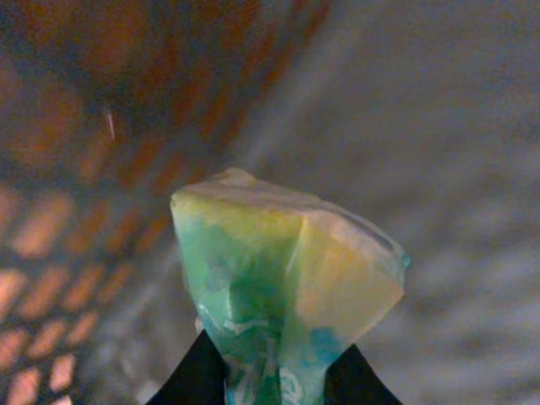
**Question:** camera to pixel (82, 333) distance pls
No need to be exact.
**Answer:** approximately 202 millimeters

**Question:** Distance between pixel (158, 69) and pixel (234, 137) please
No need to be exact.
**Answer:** approximately 54 millimeters

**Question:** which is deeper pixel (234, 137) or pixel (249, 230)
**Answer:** pixel (234, 137)

